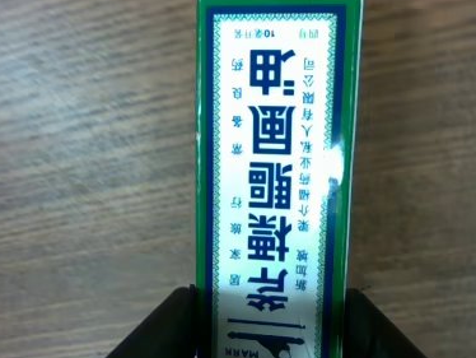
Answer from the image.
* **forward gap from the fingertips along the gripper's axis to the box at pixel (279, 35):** 7 mm
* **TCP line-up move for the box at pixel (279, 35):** 2 mm right, 60 mm up
